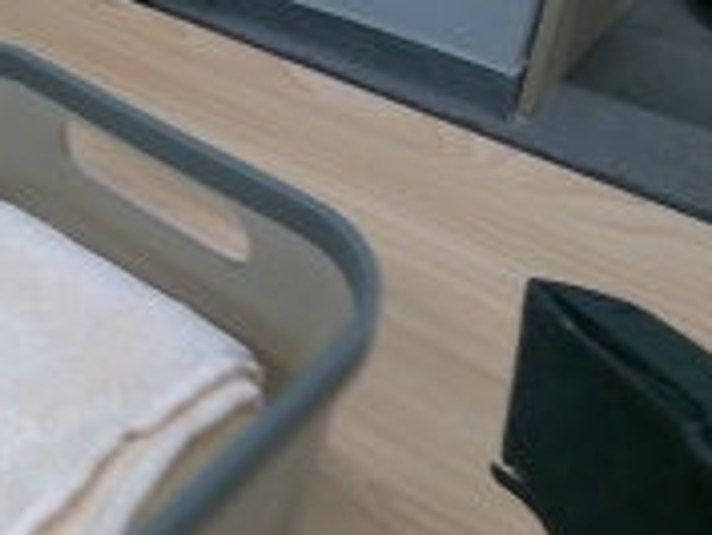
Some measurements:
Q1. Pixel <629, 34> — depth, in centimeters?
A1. approx. 170.4 cm

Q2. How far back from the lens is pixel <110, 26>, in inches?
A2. approx. 18.4 in

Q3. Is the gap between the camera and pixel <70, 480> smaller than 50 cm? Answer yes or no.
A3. yes

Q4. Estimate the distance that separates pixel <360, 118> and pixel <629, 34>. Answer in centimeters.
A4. approx. 140.9 cm

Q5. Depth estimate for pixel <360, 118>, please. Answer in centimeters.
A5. approx. 42.3 cm

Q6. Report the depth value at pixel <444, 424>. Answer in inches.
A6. approx. 11.8 in

